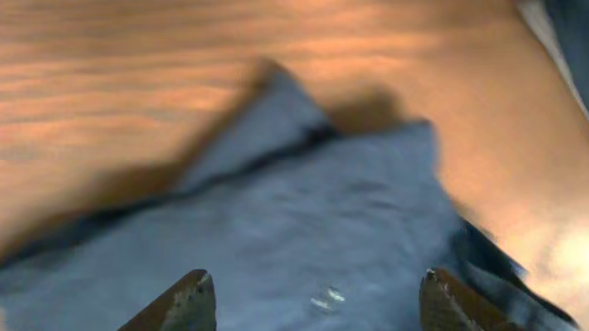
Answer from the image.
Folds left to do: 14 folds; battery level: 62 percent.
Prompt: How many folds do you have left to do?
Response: I have 14 folds left to do.

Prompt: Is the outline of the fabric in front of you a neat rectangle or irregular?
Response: Its outline is irregular, with folds and corners sticking out.

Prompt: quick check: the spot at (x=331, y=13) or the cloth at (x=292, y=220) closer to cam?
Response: That's the cloth at (x=292, y=220).

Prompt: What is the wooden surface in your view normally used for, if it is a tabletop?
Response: A tabletop is normally used for putting things on while working or eating.

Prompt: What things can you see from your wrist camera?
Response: Dark blue cloth, wooden surface, gripper fingers, part of a dark object

